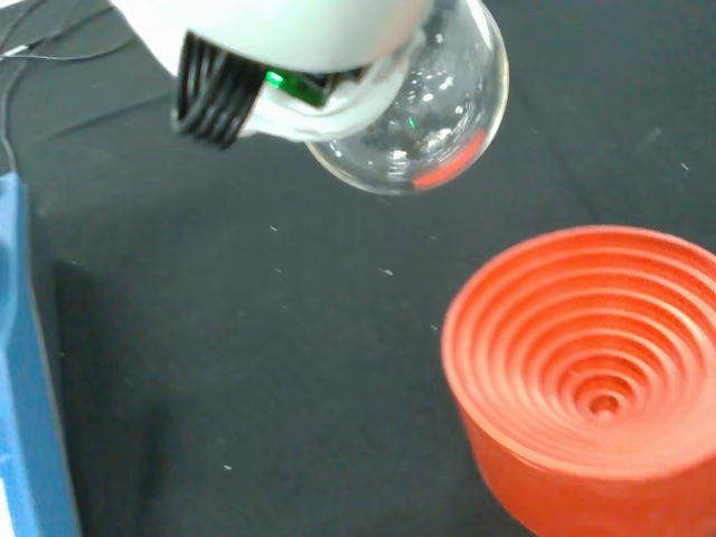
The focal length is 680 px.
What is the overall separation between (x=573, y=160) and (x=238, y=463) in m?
0.220

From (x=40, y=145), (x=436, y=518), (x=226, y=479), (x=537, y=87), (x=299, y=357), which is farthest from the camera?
(x=40, y=145)

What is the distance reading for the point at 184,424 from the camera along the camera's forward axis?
298 millimetres

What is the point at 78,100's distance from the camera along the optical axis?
0.550m

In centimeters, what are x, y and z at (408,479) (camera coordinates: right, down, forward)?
(1.8, 7.8, 25.3)

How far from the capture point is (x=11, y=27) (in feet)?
2.327

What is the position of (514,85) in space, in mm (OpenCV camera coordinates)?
(91, -110, 409)

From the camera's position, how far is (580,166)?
1.135 feet

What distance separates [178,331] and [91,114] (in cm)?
26.5

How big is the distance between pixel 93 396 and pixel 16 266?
0.069 metres

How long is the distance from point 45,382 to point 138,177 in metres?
0.198

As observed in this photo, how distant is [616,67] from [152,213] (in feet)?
0.936

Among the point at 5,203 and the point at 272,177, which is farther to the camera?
the point at 272,177

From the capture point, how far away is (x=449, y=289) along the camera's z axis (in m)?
0.312

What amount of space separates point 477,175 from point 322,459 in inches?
6.84

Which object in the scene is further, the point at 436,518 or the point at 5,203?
the point at 5,203

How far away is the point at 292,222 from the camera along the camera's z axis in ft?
1.230

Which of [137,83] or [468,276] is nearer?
[468,276]

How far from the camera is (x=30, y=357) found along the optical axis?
0.918 feet

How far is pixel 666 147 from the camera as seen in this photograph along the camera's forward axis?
0.340 meters

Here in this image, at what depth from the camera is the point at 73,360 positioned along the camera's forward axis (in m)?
0.343

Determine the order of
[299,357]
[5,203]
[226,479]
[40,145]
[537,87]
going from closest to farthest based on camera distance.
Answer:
[226,479], [299,357], [5,203], [537,87], [40,145]

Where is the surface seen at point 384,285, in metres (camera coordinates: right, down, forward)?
(0.011, 0.008, 0.324)
